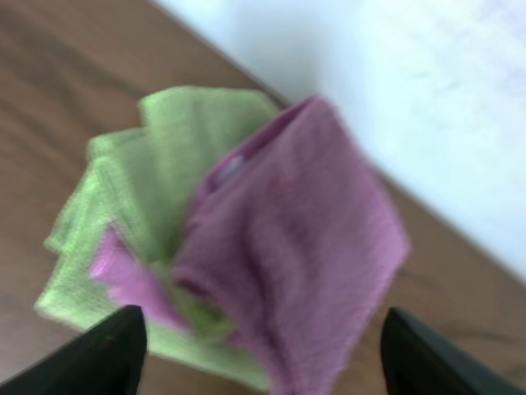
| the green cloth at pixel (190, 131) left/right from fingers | Left: 4.3 cm |
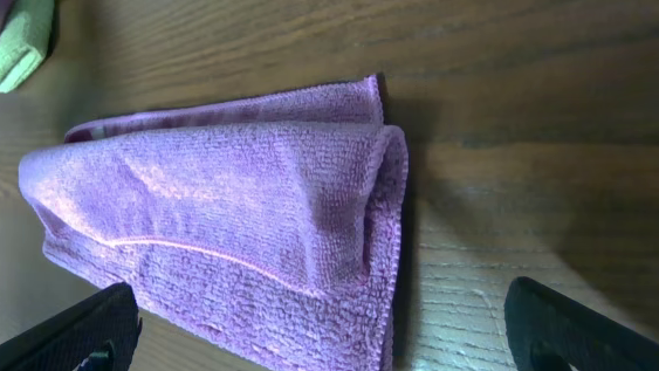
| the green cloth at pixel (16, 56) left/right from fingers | Left: 30.0 cm |
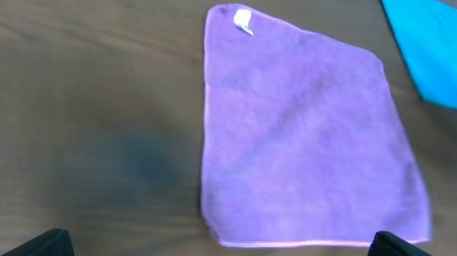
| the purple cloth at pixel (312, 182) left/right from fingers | Right: 10.4 cm |
